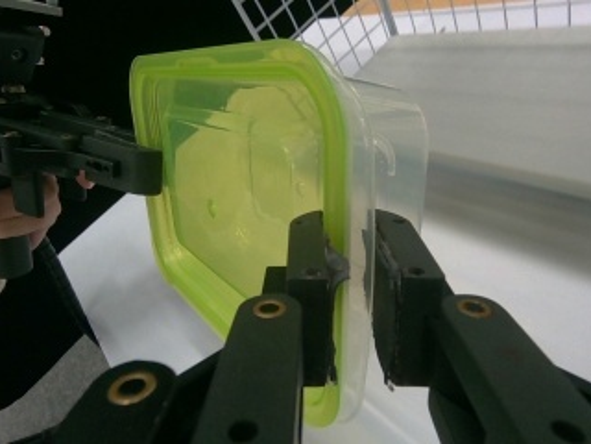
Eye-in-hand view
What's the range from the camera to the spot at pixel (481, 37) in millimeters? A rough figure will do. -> approx. 351 mm
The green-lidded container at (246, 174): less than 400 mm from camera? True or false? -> true
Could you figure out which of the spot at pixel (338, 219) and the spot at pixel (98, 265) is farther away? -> the spot at pixel (98, 265)
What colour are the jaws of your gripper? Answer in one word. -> Black
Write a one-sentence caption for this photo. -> A gripper holds the edge of a clear plastic container with a green lid above a white surface, while a hand-held device touches its other side.
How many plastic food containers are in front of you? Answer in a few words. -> Just one
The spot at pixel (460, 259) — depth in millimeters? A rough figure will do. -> approx. 240 mm
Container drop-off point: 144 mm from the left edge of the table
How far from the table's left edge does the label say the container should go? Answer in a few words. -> 144 mm
